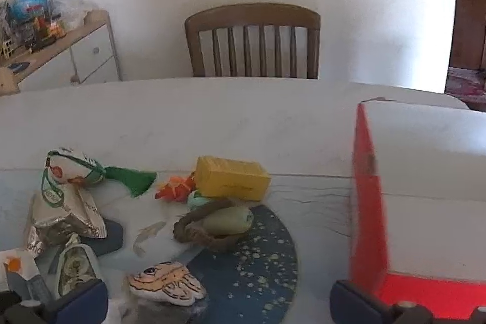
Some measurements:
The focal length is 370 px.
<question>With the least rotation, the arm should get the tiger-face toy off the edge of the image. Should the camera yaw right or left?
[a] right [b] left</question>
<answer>[a]</answer>
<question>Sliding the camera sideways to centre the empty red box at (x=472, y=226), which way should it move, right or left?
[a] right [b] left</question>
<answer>[a]</answer>
